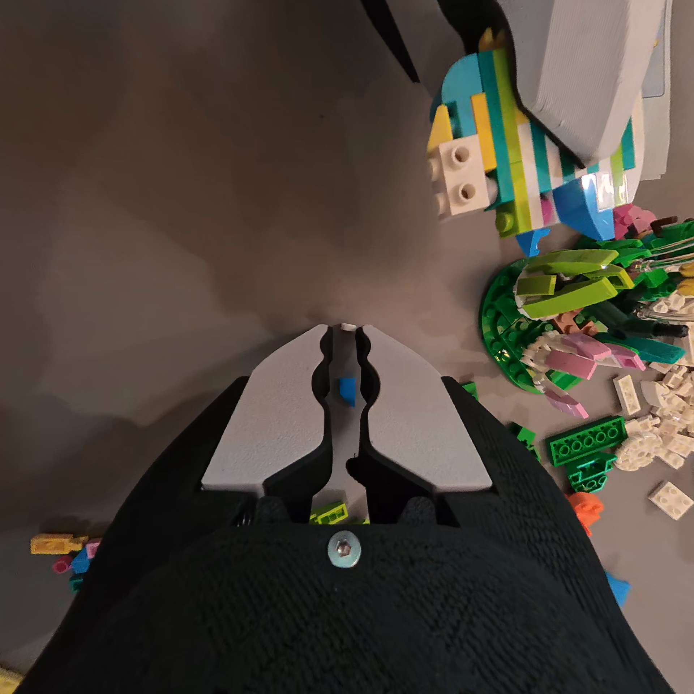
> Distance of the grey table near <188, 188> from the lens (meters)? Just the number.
0.131
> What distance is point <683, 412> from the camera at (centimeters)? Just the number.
17.6
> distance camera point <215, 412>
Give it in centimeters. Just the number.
8.2
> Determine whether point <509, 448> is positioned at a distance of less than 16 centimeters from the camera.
yes
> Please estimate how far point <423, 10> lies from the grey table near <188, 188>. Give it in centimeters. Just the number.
10.8
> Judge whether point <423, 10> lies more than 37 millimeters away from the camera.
yes
